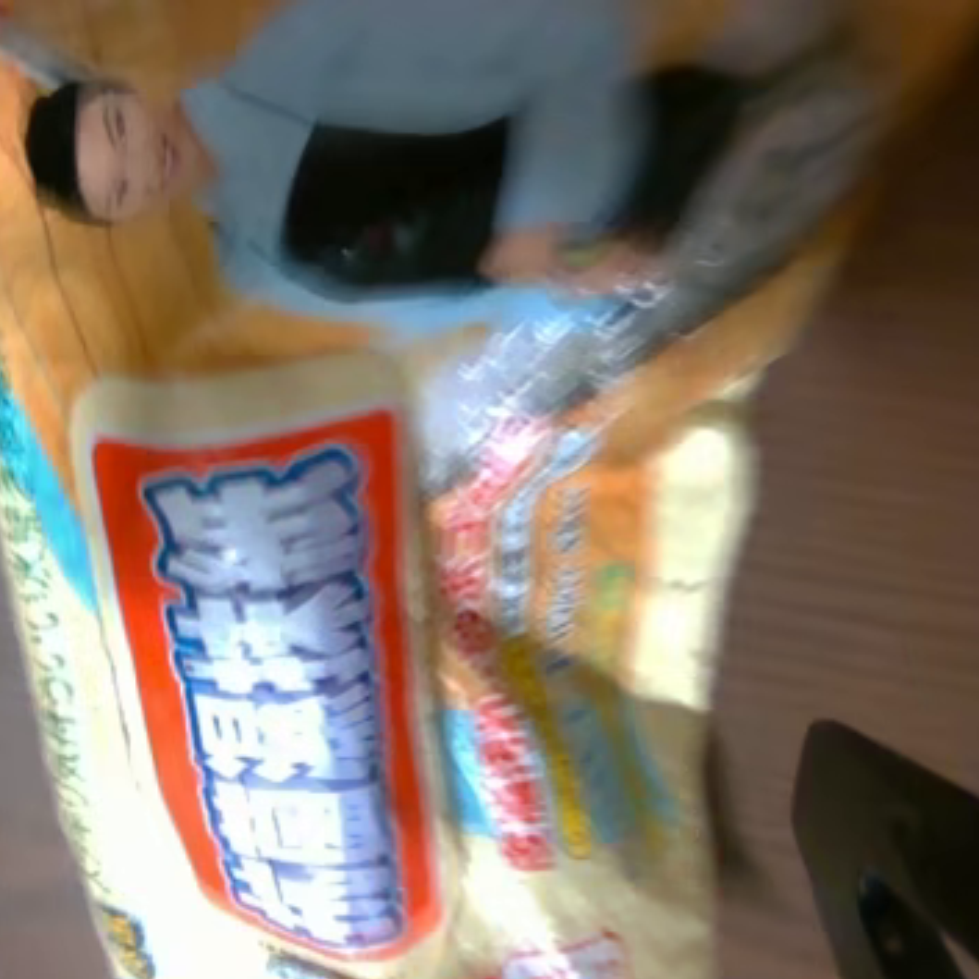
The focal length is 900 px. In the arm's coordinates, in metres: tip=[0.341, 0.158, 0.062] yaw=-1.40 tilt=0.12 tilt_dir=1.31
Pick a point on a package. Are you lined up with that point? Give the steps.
Package: pixel (364, 539)
Going straight down, the gripper lands at: (386, 662)
Error right in the picture ~ -0.004 m
Error up in the picture ~ 0.019 m
Picture right, in the arm's axes = (cos(yaw), sin(yaw)) = (cos(-1.40), sin(-1.40)) = (0.170, -0.985)
Picture up, in the arm's axes = (-sin(yaw), cos(yaw)) = (0.985, 0.170)
Move = error right * picture right + error up * picture up = -0.004 * (0.170, -0.985) + 0.019 * (0.985, 0.170) = (0.018, 0.007) m
Goal = tip + move = (0.341, 0.158) + (0.018, 0.007) = (0.359, 0.165) m
Length of the move = sqrt(0.018**2 + 0.007**2) = 0.019 m
Lined up (within 0.02 m)? 0.019 < 0.02, so yes
